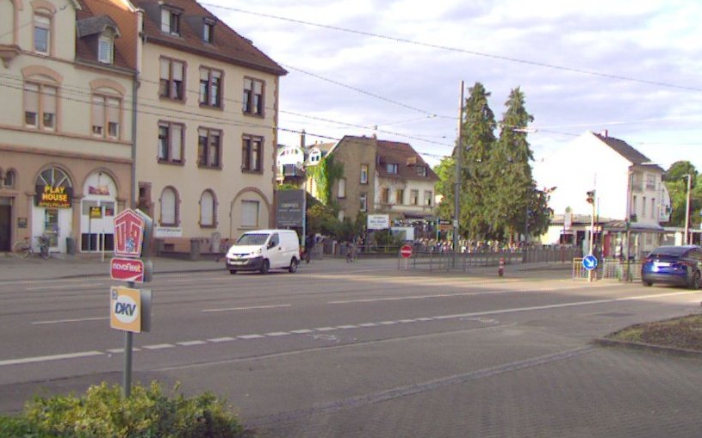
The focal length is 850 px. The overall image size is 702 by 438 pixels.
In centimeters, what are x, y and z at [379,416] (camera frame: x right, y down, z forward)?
(25, 180, 802)

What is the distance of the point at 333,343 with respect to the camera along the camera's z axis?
13553mm

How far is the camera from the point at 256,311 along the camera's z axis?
17291mm

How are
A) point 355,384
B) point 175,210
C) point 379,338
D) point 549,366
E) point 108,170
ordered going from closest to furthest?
point 355,384, point 549,366, point 379,338, point 108,170, point 175,210

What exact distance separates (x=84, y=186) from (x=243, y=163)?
12.1 m

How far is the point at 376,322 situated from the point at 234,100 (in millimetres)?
35879

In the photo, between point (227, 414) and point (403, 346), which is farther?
point (403, 346)

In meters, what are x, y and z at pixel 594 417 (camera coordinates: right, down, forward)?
(2.24, 1.79, 8.18)

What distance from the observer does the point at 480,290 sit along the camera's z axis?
85.9 ft

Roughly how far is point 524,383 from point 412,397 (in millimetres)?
1659

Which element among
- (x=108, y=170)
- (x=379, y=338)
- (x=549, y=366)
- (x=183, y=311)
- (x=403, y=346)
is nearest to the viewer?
(x=549, y=366)

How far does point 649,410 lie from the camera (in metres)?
8.47

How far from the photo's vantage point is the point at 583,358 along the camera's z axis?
487 inches

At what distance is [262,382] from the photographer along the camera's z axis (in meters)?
9.66

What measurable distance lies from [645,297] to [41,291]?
17.5 meters

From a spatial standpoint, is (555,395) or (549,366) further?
(549,366)

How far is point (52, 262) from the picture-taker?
1276 inches

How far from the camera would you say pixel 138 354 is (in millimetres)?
11529

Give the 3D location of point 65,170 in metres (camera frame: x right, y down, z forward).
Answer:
(-14.02, -2.30, 40.37)

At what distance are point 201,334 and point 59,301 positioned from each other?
5.23 metres

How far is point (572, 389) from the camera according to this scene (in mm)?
9546

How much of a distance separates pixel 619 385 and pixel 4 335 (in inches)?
342

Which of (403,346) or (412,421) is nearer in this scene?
(412,421)
